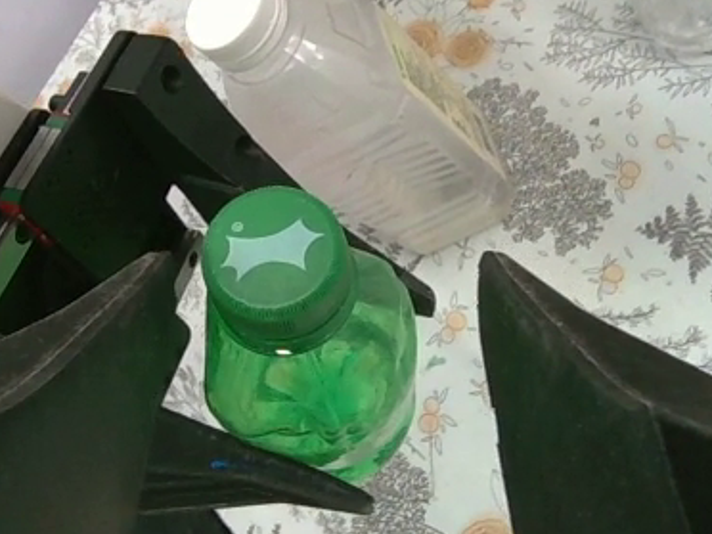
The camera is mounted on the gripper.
Operator: Is the 2.2 centimetres opening of the gripper too small for the small green bottle @ column 312, row 324?
A. Yes B. No
Robot: A
Operator: If the robot picked up the small green bottle @ column 312, row 324 and set it down at the opaque white bottle @ column 341, row 98, would the object move farther from the camera or closer to the camera?
A. closer B. farther
Robot: B
Operator: Tell me whether the small green bottle @ column 312, row 324 needs to go down or up in the image to reach the opaque white bottle @ column 341, row 98.
A. up B. down
Robot: A
